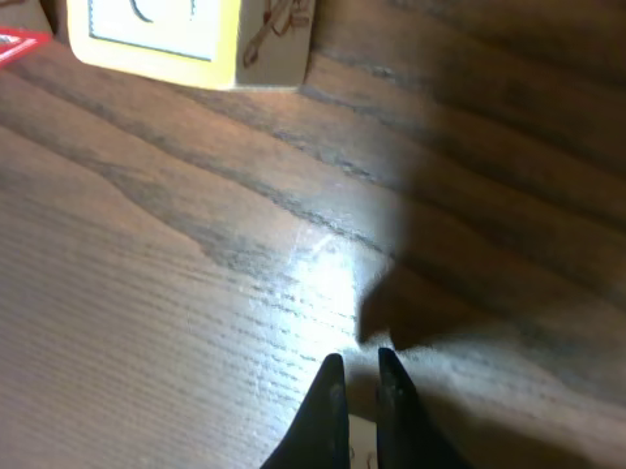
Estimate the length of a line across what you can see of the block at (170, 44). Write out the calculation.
Actual size ≈ 4.0 cm
Edges: (72, 44), (308, 44)
Size in pixels = 308 - 72 = 236 px
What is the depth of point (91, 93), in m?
0.10
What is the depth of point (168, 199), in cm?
10.7
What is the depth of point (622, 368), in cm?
9.0
